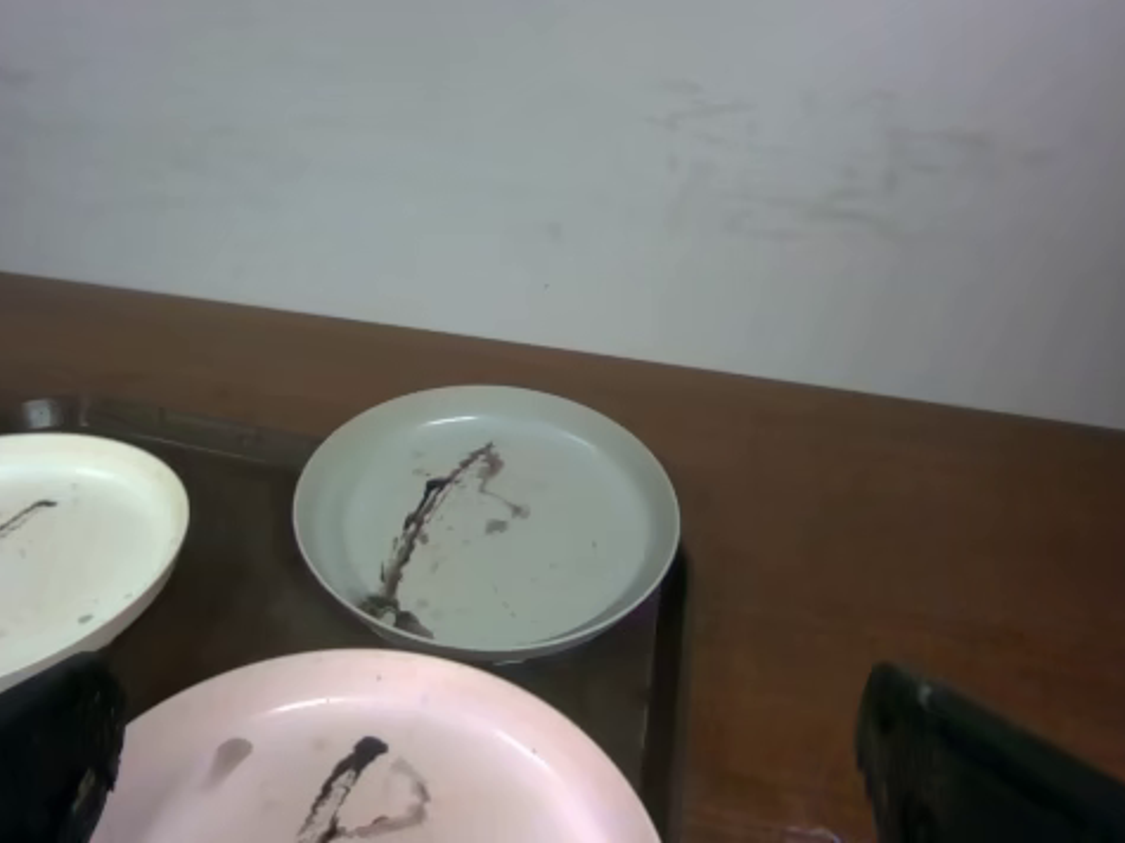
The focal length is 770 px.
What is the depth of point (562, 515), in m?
0.405
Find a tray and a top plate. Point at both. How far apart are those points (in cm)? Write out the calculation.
Tray: at (242, 609), depth ≈ 34.2 cm
Top plate: at (484, 500), depth ≈ 40.7 cm
Offset across the image ≈ 11.5 cm
Depth offset = 40.7 - 34.2 = 6.5 cm
Distance = √(offset across the image² + depth offset²) = √(11.5² + 6.5²) = 13.2 cm
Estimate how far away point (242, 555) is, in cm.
37.4
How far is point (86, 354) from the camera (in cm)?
55.8
